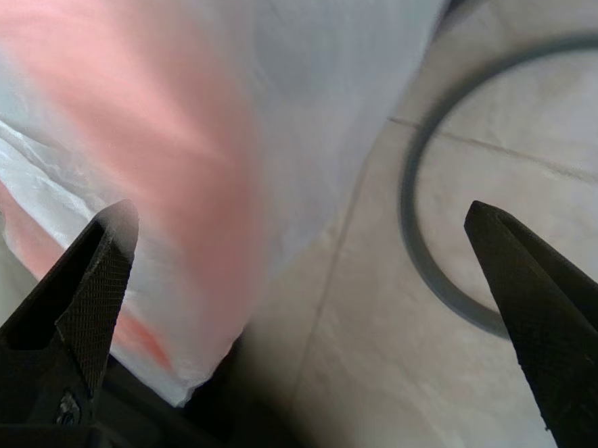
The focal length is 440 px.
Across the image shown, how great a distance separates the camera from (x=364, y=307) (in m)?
0.447

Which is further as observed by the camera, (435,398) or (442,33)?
(435,398)

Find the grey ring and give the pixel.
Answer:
[426,259]

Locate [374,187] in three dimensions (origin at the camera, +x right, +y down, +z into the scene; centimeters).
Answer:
(6.9, -3.4, 40.3)

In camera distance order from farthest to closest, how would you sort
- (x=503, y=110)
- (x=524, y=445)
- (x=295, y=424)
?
(x=295, y=424)
(x=524, y=445)
(x=503, y=110)

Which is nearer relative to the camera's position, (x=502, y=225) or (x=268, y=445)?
(x=502, y=225)

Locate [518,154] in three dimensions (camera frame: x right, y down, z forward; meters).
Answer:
(0.176, -0.056, 0.356)

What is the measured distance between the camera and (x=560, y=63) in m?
0.328

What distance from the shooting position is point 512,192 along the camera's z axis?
14.46 inches

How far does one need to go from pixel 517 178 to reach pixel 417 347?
0.626ft

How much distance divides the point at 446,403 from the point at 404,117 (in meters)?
0.296

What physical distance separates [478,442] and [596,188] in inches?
11.19

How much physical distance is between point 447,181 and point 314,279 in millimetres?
165

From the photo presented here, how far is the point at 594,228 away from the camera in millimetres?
355

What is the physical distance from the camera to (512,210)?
1.224 feet

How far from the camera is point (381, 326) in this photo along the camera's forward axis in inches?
17.69

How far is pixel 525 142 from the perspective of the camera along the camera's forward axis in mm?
352

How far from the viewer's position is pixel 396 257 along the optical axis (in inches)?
16.46
